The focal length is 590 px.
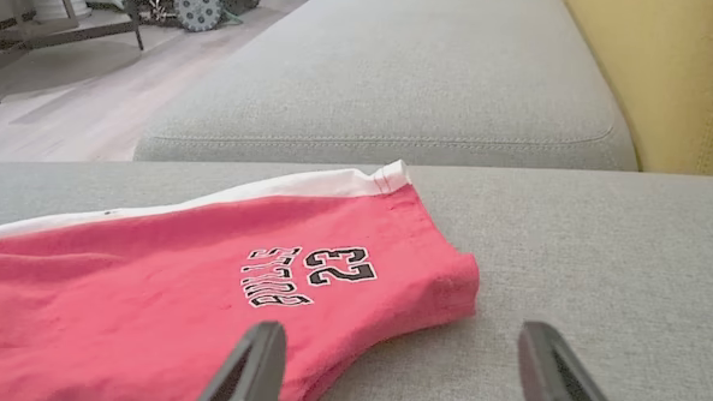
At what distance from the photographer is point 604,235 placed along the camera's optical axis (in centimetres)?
32.8

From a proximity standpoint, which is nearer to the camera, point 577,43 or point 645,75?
point 645,75

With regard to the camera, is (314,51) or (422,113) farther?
(314,51)

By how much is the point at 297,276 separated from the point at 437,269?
0.231 ft

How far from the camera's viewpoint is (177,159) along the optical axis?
26.58 inches

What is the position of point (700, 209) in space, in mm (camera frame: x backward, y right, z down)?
(-354, 211, 5)

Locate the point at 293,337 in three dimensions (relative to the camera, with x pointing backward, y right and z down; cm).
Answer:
(-23.4, -2.5, 5.5)

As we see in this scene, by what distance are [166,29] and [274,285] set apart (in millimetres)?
2966

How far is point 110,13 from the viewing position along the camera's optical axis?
3430mm

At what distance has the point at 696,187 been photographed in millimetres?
388

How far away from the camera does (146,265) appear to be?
0.30m

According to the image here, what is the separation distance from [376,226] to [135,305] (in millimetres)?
126

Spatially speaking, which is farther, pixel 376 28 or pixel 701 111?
pixel 376 28

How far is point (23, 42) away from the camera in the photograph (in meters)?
2.40

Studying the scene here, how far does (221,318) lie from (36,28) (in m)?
3.27

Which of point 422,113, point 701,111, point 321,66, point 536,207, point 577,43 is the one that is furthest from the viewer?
point 577,43

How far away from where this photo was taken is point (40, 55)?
267.0cm

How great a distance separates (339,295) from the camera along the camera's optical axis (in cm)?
26.2

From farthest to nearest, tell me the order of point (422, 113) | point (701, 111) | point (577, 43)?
point (577, 43), point (422, 113), point (701, 111)

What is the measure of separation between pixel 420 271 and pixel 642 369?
10.0 centimetres

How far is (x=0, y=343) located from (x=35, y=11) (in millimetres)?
3603

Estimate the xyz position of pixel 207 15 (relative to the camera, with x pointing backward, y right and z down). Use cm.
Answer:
(-289.4, -67.0, -83.0)

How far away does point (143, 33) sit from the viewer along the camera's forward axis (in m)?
2.96
